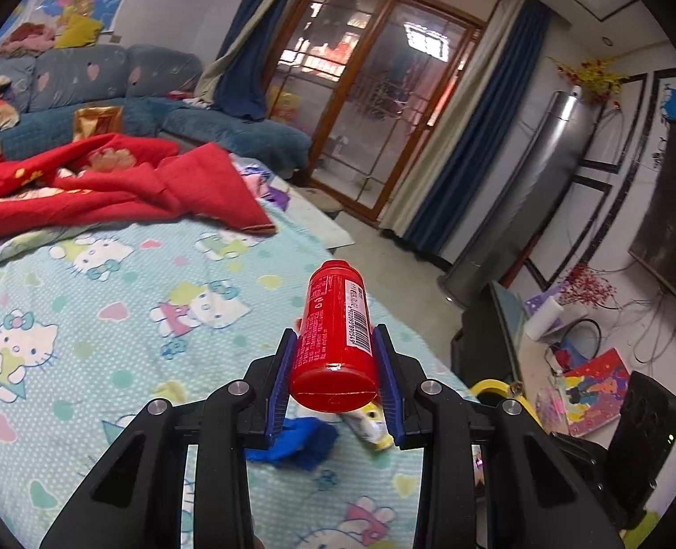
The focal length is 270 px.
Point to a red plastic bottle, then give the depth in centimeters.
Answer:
(336,332), 10.5 centimeters

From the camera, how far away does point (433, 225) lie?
1.962 meters

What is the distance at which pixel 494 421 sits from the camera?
0.205 feet

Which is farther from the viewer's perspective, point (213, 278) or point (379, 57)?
point (379, 57)

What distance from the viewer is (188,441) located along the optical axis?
60 millimetres

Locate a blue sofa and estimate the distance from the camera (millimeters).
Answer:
(224, 123), 1464 millimeters

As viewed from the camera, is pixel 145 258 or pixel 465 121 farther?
pixel 465 121

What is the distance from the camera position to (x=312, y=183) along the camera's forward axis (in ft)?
8.015

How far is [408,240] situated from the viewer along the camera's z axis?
2.235m

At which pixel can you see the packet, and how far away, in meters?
[370,427], 0.223 meters

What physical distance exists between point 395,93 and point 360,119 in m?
0.403

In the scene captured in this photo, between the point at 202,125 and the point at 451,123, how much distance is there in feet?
5.593

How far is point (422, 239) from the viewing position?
6.701ft

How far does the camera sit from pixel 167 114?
144.3cm

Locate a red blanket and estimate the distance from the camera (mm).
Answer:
[109, 185], 292 mm

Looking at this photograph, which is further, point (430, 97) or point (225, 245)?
point (430, 97)

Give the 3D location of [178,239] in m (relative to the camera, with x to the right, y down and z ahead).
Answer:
(-0.234, -0.051, 0.353)

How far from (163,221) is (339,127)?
226.7 centimetres

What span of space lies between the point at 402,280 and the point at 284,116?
6.226 ft

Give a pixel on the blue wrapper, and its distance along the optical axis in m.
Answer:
(302, 440), 0.182 m

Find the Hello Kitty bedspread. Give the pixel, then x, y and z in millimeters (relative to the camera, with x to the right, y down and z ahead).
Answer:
(109,300), at (-251, 30, 222)

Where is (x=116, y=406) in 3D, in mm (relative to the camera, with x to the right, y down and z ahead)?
(-187, 113, 154)

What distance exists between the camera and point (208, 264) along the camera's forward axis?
34.5 cm
